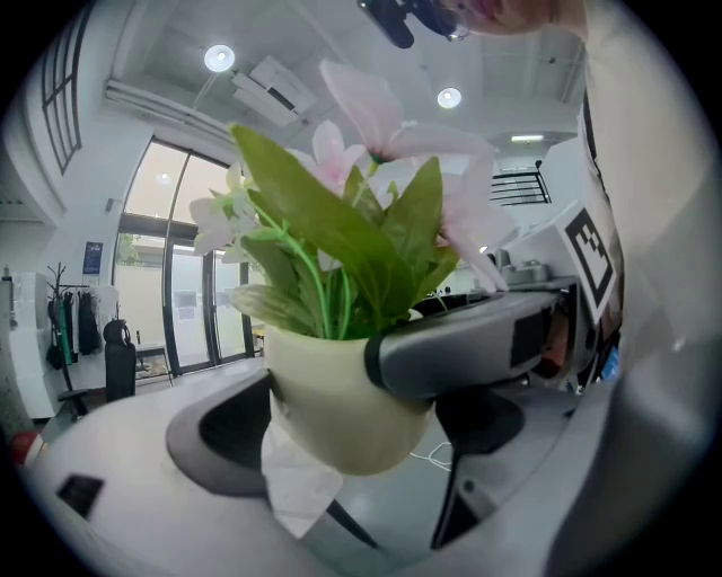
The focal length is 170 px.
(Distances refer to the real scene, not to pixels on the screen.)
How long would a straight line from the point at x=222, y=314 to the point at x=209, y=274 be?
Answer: 0.82 m
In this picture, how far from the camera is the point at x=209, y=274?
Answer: 2.57 m
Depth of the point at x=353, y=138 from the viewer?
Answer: 3.43 m
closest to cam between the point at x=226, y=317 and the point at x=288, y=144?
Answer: the point at x=226, y=317
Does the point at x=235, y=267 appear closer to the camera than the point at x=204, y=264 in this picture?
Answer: nope
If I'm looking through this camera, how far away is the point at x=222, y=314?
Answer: 2.74 m
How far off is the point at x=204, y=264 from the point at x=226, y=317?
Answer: 1.10 m
